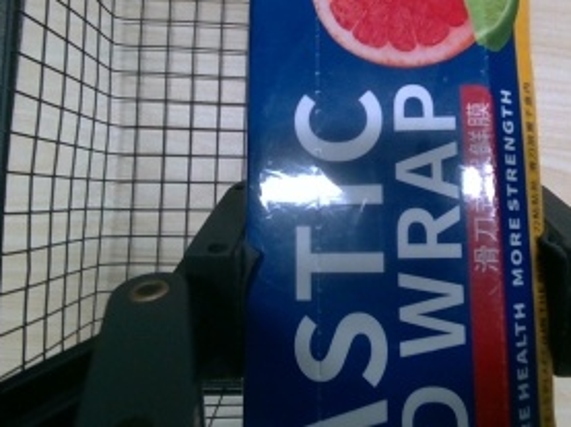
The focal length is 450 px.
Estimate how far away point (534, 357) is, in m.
0.074
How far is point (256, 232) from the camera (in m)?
0.076
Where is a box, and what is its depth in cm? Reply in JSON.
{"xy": [396, 310], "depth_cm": 7.4}
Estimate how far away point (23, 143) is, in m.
0.207
